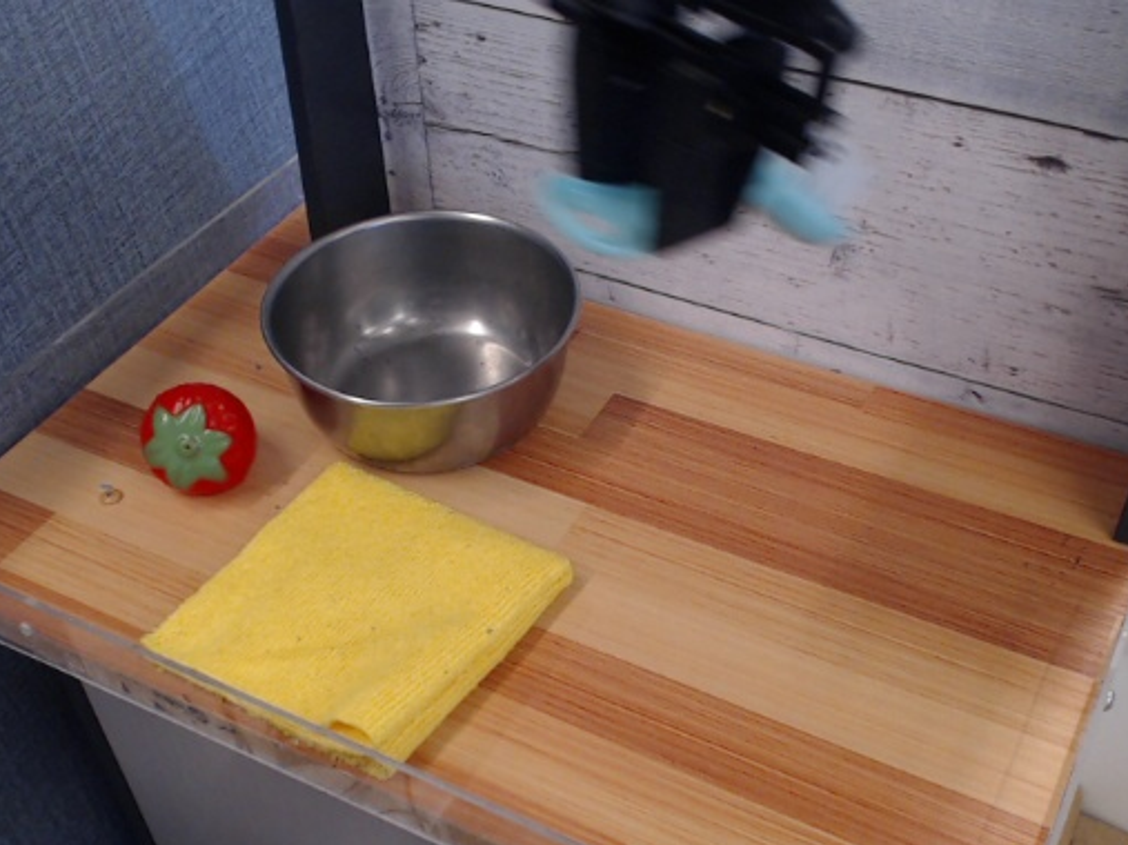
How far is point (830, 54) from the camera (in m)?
0.28
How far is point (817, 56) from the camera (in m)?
0.28
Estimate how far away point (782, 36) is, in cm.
28.5
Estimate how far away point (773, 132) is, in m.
0.30
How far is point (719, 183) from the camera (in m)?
0.34
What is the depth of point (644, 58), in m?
0.33
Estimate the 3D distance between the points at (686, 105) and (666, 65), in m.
0.01
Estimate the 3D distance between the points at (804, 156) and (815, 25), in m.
0.03
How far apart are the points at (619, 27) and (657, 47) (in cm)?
1.2
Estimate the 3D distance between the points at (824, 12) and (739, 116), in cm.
2.9
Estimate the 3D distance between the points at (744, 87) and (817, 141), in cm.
2.1
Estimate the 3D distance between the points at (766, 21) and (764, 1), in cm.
1.0
